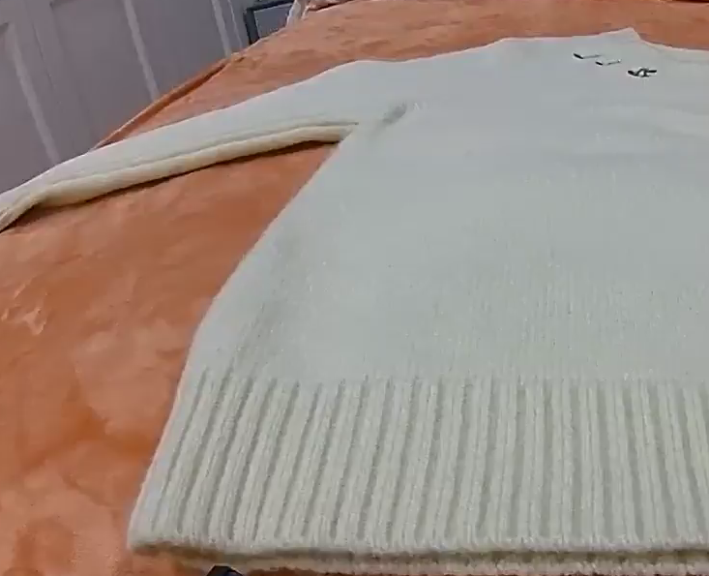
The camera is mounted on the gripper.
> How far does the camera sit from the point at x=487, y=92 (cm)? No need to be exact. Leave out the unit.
42
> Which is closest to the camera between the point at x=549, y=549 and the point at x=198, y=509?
point at x=549, y=549
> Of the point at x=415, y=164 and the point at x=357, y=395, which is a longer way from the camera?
point at x=415, y=164
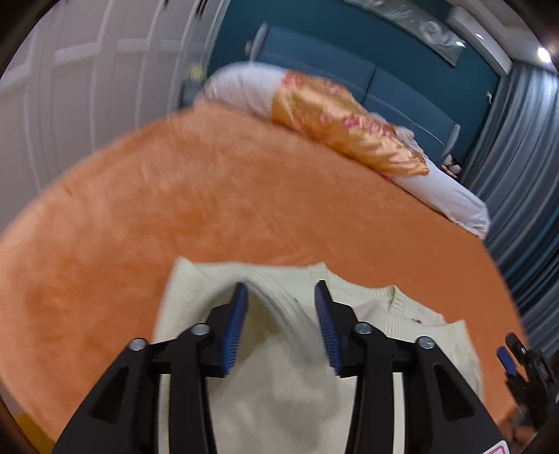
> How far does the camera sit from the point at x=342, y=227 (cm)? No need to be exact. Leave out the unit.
43
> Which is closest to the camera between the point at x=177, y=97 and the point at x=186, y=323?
point at x=186, y=323
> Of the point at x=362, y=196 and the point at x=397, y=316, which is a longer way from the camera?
point at x=362, y=196
